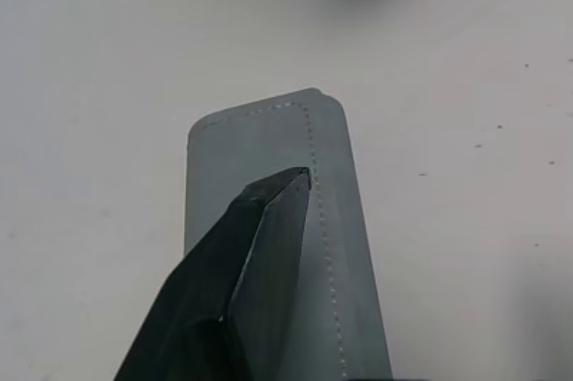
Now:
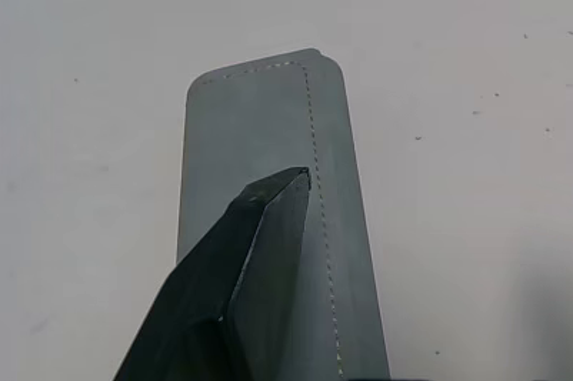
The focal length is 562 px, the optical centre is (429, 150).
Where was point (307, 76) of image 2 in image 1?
[308, 115]
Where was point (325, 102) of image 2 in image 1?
[327, 140]
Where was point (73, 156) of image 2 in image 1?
[74, 199]
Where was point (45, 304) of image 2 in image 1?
[49, 356]
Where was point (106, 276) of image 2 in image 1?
[111, 324]
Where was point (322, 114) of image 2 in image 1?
[324, 154]
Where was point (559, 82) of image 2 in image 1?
[561, 110]
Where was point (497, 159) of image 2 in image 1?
[502, 192]
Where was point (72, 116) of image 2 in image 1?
[71, 158]
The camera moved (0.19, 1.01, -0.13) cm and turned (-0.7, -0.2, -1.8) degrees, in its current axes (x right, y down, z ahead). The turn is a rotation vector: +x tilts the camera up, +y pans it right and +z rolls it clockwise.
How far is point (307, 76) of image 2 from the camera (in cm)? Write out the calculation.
Same point in image 1: (308, 115)
Lens distortion: small
Without the rotation = (308, 115) rotated by (0.7, 0.2, 1.8) degrees = (311, 104)
Disparity in y = 104 − 76 = 28 px
Pixels from centre = 104 − 150 = -46 px
Depth = (focal length × move down − pixels from centre × move ahead) ÷ disparity = (562 × 1.01 − (-46) × (-0.13)) ÷ 28 = (567.62 − 5.98) ÷ 28 = 561.64 ÷ 28 = 20.1 cm
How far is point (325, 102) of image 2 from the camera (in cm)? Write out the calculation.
Same point in image 1: (327, 140)
Lens distortion: small
Without the rotation = (327, 140) rotated by (0.7, 0.2, 1.8) degrees = (329, 130)
Disparity in y = 130 − 102 = 28 px
Pixels from centre = 130 − 150 = -20 px
Depth = (focal length × move down − pixels from centre × move ahead) ÷ disparity = (562 × 1.01 − (-20) × (-0.13)) ÷ 28 = (567.62 − 2.6) ÷ 28 = 565.02 ÷ 28 = 20.2 cm
